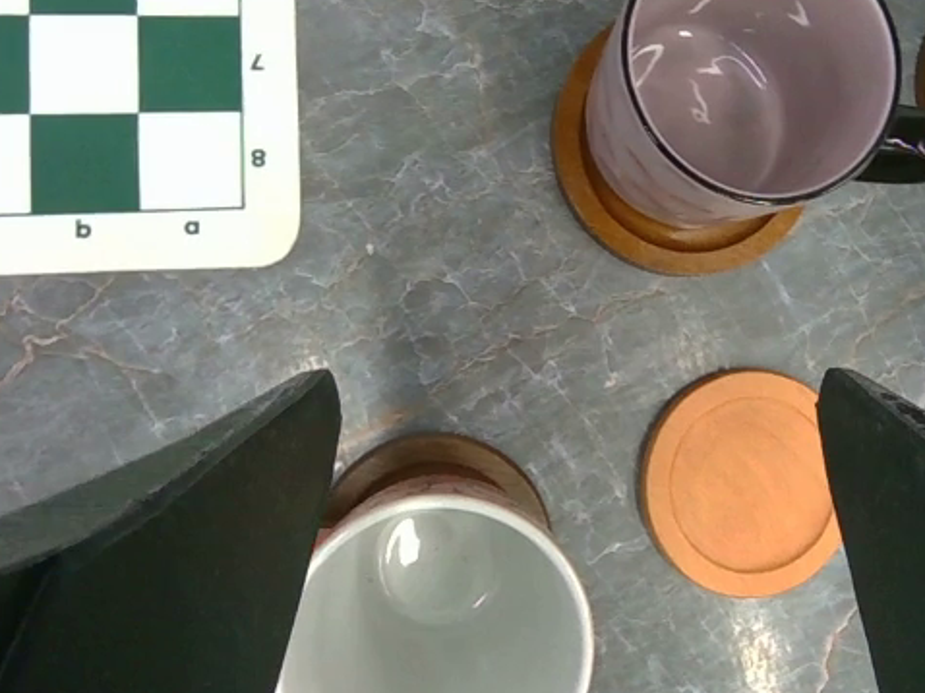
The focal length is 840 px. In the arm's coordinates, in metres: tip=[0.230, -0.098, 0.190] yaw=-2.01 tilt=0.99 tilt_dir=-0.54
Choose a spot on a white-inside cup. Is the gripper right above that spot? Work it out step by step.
White-inside cup: pixel (440, 637)
Going straight down, the gripper lands at: (510, 378)
Offset right in the picture ≈ -0.025 m
Offset up in the picture ≈ -0.091 m
Picture right, in the arm's axes = (cos(yaw), sin(yaw)) = (cos(-2.01), sin(-2.01)) = (-0.425, -0.905)
Picture up, in the arm's axes = (-sin(yaw), cos(yaw)) = (0.905, -0.425)
Move = offset right × picture right + offset up × picture up = -0.025 × (-0.425, -0.905) + (-0.091) × (0.905, -0.425) = (-0.072, 0.061) m
Goal = tip + move = (0.230, -0.098) + (-0.072, 0.061) = (0.158, -0.037) m
Length of the move = √((-0.072)² + 0.061²) = 0.094 m
Lined up (within 0.02 m)? 0.094 ≥ 0.02, so no
